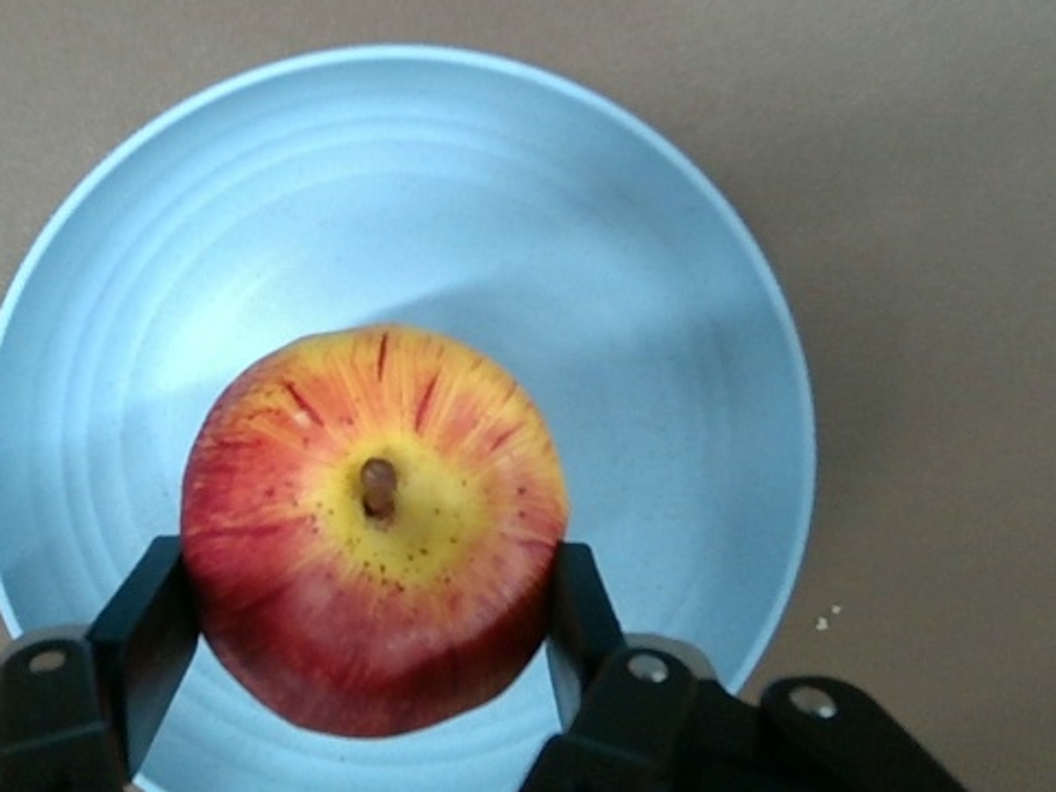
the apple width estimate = 6.5 centimetres.
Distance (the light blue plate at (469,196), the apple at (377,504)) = 9.9 centimetres.
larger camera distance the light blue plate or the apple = The light blue plate.
